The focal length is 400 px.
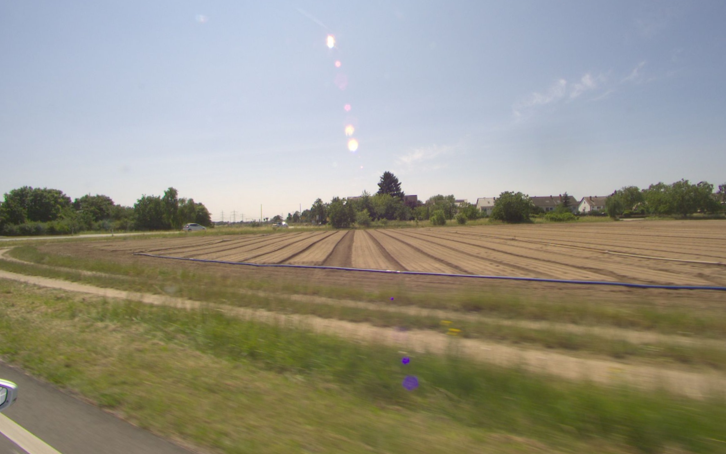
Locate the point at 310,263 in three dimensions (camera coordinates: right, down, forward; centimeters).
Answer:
(-219, 150, 1705)

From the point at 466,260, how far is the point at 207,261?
1208cm

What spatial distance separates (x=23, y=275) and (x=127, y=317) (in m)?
11.5

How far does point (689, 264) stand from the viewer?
14.4 m

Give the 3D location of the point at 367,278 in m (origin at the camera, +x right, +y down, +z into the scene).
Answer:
(0.16, 1.50, 12.24)

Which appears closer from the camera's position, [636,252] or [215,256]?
[636,252]

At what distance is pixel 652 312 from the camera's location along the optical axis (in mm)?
6224

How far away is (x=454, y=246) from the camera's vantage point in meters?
25.4

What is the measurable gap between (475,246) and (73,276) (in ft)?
66.4

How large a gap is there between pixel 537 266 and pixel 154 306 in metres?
12.0

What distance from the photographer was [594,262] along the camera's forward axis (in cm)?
1521

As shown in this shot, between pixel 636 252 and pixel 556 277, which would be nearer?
pixel 556 277

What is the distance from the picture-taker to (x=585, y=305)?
22.2ft

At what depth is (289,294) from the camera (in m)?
8.40

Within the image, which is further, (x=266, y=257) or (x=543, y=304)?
(x=266, y=257)

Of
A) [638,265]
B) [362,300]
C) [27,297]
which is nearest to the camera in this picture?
[362,300]

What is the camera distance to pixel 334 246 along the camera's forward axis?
2899 centimetres

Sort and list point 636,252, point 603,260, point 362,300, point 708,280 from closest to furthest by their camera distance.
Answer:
point 362,300
point 708,280
point 603,260
point 636,252

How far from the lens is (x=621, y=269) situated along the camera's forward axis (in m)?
12.7

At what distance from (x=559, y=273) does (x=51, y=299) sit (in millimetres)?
13380

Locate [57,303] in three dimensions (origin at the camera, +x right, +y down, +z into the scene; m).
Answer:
(-6.56, 1.58, 8.79)

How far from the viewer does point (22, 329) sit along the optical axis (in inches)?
259

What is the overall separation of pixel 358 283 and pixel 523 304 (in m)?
4.73
